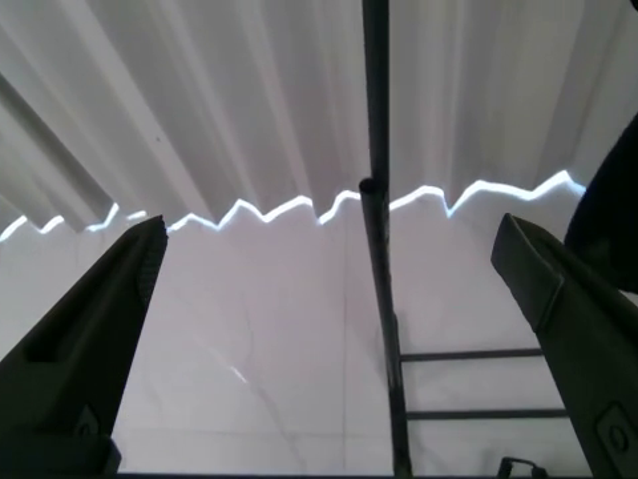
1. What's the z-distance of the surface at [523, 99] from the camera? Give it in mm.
The camera is 1071 mm from the surface at [523, 99].
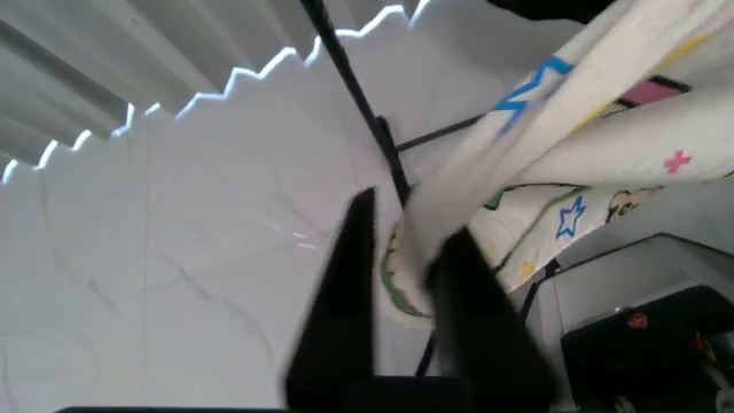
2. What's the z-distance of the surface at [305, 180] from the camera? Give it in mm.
The camera is 1197 mm from the surface at [305, 180].
